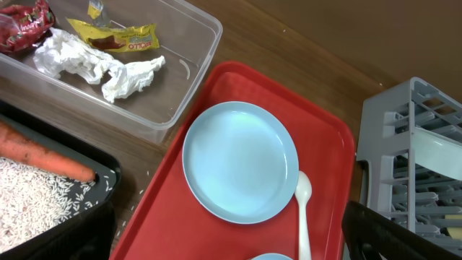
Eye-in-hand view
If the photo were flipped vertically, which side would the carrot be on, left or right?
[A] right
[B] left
B
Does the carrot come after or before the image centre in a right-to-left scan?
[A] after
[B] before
A
